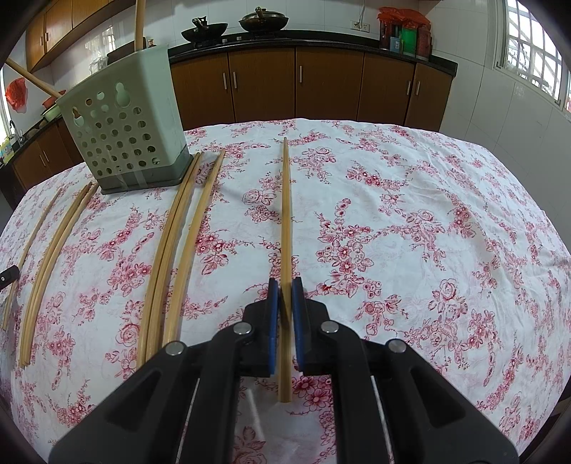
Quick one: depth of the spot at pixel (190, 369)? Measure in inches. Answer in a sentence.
The range from the camera to the spot at pixel (190, 369) is 2.4 in.
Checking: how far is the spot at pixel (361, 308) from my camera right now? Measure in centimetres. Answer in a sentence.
The camera is separated from the spot at pixel (361, 308) by 12.1 cm.
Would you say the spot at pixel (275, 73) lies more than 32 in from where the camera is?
yes
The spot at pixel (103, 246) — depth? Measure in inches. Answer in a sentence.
In camera coordinates, the spot at pixel (103, 246) has a depth of 6.0 in.
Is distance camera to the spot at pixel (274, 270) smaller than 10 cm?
no
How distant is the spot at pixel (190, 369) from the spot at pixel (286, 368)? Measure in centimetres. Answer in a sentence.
The vector from the spot at pixel (286, 368) to the spot at pixel (190, 369) has a length of 5.4 cm.
